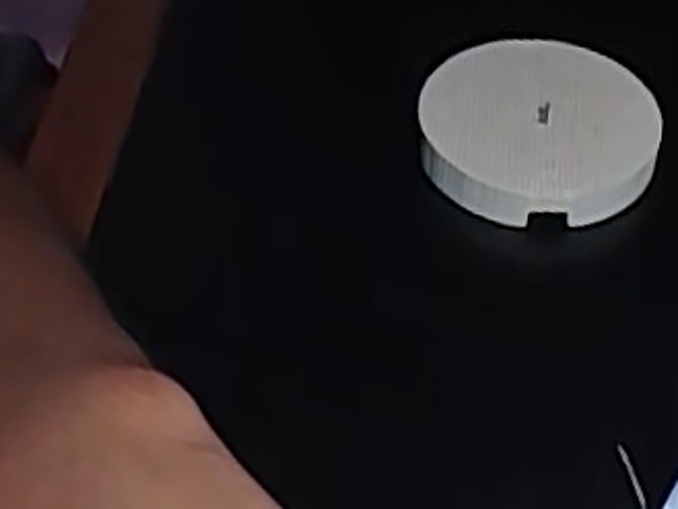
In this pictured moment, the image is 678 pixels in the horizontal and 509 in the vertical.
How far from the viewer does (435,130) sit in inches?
14.01

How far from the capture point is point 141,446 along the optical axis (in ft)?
0.579

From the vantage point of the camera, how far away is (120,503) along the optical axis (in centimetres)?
16.8

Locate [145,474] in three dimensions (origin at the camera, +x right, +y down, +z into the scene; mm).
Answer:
(-26, 30, 173)

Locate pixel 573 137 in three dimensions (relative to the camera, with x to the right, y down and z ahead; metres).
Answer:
(0.067, -0.034, 0.346)

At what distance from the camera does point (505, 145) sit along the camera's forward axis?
0.349m

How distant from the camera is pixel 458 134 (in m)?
0.354

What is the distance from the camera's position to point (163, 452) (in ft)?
0.579

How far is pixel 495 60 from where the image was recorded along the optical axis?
14.71 inches

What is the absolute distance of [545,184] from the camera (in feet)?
1.093

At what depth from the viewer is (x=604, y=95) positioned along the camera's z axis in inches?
13.99

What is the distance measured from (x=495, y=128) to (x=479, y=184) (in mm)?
26

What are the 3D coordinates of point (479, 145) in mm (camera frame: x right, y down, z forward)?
(40, -31, 352)
